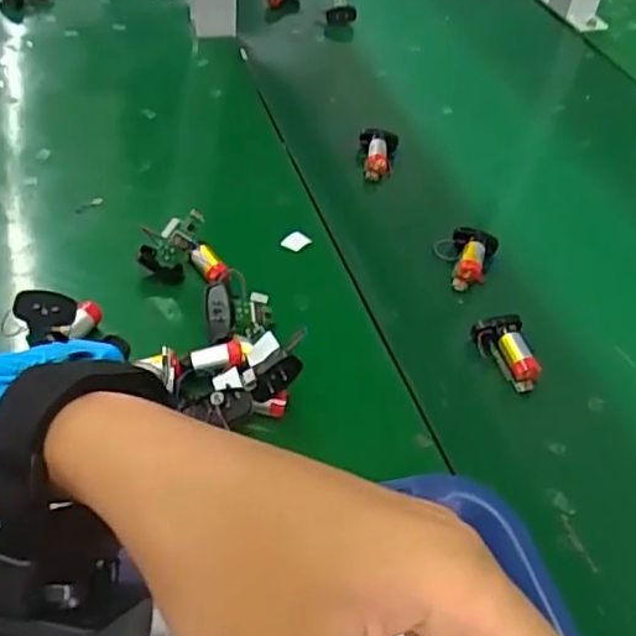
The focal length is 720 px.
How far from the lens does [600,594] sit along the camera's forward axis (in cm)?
37.6

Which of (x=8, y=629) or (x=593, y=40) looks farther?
(x=593, y=40)

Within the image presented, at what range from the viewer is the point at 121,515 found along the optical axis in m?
0.19

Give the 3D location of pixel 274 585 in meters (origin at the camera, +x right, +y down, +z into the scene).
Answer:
(-0.010, 0.063, 0.174)

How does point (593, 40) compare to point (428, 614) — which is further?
point (593, 40)

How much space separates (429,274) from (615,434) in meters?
0.17

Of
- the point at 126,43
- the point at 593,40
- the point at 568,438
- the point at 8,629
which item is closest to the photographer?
the point at 8,629

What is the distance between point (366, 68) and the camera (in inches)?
27.18

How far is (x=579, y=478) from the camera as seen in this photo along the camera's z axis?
0.42m

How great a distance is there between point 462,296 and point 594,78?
403 mm

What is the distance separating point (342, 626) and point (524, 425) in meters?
0.29

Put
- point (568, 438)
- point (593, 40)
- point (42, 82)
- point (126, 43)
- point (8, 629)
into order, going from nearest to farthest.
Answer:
point (8, 629) → point (568, 438) → point (42, 82) → point (126, 43) → point (593, 40)

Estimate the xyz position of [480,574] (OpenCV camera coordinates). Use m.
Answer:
(0.038, 0.060, 0.174)

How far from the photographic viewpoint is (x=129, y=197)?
21.05 inches

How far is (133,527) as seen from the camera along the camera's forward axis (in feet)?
0.60

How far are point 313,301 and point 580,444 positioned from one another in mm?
186

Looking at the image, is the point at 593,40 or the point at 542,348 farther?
the point at 593,40

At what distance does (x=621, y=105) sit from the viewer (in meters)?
0.71

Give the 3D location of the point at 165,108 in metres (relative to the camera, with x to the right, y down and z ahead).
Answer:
(-0.136, -0.187, 0.628)

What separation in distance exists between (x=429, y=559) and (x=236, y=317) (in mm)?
274

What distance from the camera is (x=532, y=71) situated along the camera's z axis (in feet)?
2.75

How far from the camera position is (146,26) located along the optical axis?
28.55 inches

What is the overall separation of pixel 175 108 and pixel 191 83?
0.04 m
